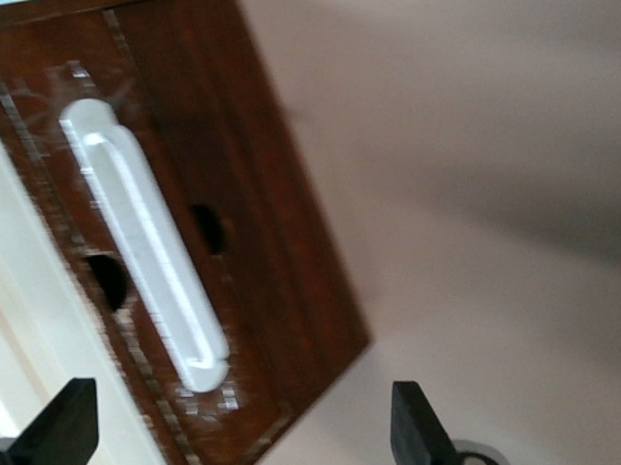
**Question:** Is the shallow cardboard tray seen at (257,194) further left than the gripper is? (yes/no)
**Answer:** no shallow cardboard tray in this image

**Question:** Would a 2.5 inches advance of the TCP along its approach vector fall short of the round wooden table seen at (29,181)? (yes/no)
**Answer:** can't see any round wooden table

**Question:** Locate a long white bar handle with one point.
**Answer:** (143,251)

